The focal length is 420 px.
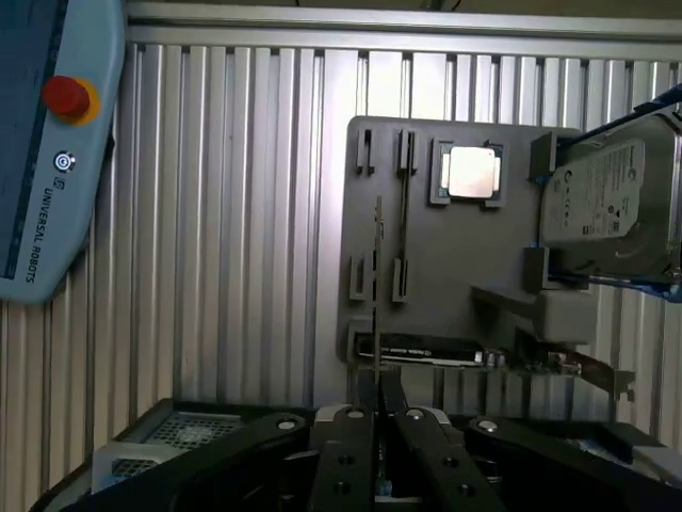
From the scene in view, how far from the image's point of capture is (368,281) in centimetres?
35.8

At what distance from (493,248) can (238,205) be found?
22.9cm

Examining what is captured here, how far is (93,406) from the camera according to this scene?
37.3 centimetres

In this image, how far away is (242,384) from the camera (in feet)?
1.226

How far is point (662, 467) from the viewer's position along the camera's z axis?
29.3 cm

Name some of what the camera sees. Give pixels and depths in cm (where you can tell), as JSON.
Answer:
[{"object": "teach pendant", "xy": [43, 160], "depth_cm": 33.5}, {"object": "hard drive", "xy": [607, 204], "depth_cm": 27.4}, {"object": "holder", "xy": [448, 277], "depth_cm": 36.8}, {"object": "ram", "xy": [375, 277]}]

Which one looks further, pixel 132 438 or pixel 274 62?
pixel 274 62

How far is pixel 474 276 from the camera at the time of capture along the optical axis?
368 mm

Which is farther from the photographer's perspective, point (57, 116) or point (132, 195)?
point (132, 195)

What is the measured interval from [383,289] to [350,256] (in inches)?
1.61

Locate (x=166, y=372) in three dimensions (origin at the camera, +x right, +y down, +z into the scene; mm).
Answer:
(-155, 100, 374)

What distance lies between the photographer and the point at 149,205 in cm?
37.4

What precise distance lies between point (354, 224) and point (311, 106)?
0.371 ft

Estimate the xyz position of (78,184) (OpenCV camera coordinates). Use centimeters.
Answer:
(-21.1, -6.2, 33.5)

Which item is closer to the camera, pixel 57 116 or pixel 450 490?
pixel 450 490

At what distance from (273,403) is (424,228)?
0.673 feet

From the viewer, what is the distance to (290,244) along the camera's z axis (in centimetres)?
37.7

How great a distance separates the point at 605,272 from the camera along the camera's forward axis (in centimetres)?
27.5
